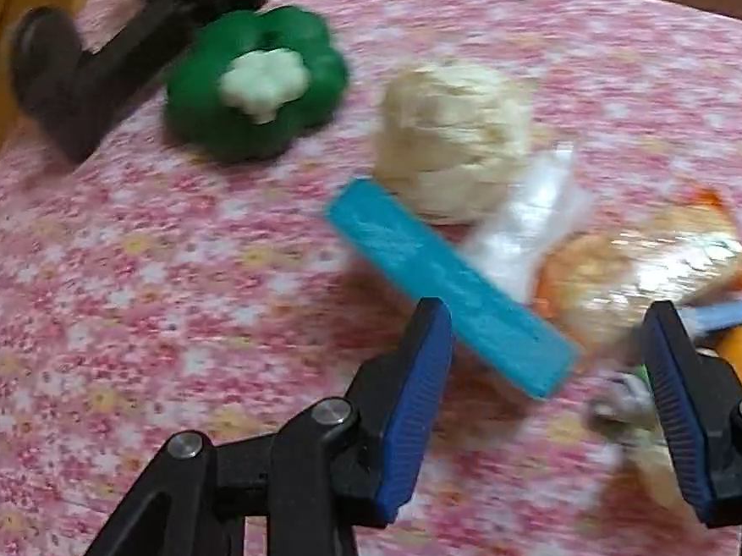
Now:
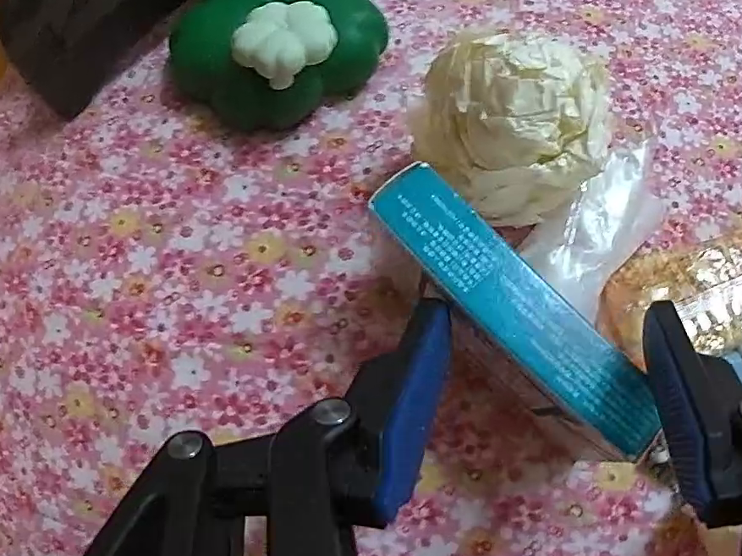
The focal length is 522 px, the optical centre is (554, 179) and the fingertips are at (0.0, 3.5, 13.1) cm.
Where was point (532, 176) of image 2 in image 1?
[466, 175]
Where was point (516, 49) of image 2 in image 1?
[447, 73]
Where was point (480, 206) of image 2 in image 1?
[427, 207]
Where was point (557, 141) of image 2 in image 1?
[483, 144]
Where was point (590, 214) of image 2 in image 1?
[520, 205]
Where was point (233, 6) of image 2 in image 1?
[217, 57]
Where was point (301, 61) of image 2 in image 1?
[279, 99]
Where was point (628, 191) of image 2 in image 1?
[555, 185]
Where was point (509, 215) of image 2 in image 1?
[454, 212]
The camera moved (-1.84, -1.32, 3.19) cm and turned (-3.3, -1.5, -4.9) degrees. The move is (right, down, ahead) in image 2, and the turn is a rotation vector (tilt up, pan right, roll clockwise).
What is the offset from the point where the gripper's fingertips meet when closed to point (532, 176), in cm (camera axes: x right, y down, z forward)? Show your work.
In image 1: (466, 175)
Lens distortion: small
With the camera's turn undone = (466, 175) rotated by (3.3, 1.5, 4.9) degrees = (482, 138)
Parallax in x = 482 − 532 = -50 px
Pixels from centre = 482 − 554 = -72 px
Depth = (focal length × move right − pixels from centre × move ahead) ÷ parallax = (522 × (-1.84) − (-72) × 3.19) ÷ (-50) = (-960.48 − (-229.68)) ÷ (-50) = -730.8 ÷ (-50) = 14.6 cm
Right of the camera = (x − centre x) × depth ÷ focal length = (532 − 554) × 14.6 ÷ 522 = -0.6 cm
Down from the camera = (y − centre y) × depth ÷ focal length = (176 − 179) × 14.6 ÷ 522 = -0.1 cm
From the fingertips = (right, down, depth) − fingertips = (-0.6, -0.1, 14.6) − (0.0, 3.5, 13.1) = (-0.6, -3.6, 1.5) cm
Would closing now pinch that exact spot? no
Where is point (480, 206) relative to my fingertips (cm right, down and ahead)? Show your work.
In image 1: (427, 207)
Lens distortion: small
With the camera's turn undone = (427, 207) rotated by (3.3, 1.5, 4.9) degrees = (441, 167)
Parallax in x = 441 − 480 = -39 px
Pixels from centre = 441 − 554 = -113 px
Depth = (focal length × move right − pixels from centre × move ahead) ÷ parallax = (522 × (-1.84) − (-113) × 3.19) ÷ (-39) = (-960.48 − (-360.47)) ÷ (-39) = -600.01 ÷ (-39) = 15.4 cm
Right of the camera = (x − centre x) × depth ÷ focal length = (480 − 554) × 15.4 ÷ 522 = -2.2 cm
Down from the camera = (y − centre y) × depth ÷ focal length = (206 − 179) × 15.4 ÷ 522 = 0.8 cm
From the fingertips = (right, down, depth) − fingertips = (-2.2, 0.8, 15.4) − (0.0, 3.5, 13.1) = (-2.2, -2.7, 2.3) cm
Would closing now pinch that exact spot? no
